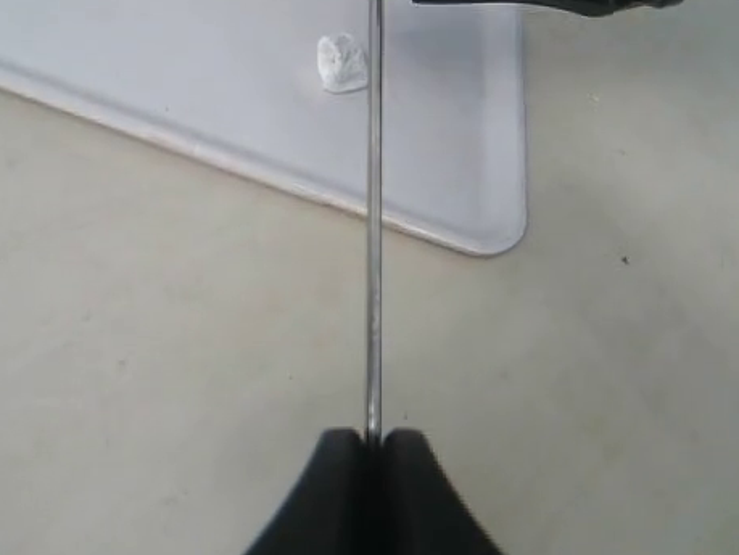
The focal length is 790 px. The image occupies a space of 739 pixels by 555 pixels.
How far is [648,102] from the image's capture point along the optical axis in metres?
0.48

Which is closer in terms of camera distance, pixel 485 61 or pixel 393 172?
pixel 393 172

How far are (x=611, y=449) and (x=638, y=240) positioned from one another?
123 millimetres

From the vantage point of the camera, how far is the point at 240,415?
0.27m

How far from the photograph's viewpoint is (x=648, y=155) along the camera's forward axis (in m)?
0.45

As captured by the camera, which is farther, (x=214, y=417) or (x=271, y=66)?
(x=271, y=66)

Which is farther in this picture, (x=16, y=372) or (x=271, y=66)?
(x=271, y=66)

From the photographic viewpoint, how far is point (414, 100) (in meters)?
0.37

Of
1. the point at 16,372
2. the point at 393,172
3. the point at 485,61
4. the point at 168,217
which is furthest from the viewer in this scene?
the point at 485,61

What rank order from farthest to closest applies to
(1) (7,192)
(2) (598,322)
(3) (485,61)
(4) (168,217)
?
(3) (485,61), (2) (598,322), (4) (168,217), (1) (7,192)

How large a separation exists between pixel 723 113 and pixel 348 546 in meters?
0.50

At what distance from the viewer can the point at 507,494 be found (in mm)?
309

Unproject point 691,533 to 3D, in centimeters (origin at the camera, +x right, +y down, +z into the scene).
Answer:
(14.0, 11.1, 34.8)

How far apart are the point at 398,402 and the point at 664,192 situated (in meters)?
0.23

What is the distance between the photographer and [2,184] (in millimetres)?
263

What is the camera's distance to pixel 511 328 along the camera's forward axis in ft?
1.14

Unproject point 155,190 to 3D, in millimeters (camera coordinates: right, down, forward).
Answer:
(-78, -32, 290)

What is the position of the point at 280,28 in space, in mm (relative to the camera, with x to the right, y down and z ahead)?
(-39, -110, 351)

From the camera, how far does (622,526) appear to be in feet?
1.08

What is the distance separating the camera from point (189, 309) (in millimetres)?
277

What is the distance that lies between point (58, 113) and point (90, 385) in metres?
0.10

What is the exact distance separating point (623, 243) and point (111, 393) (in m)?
0.27

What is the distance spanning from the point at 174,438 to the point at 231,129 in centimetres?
12.6
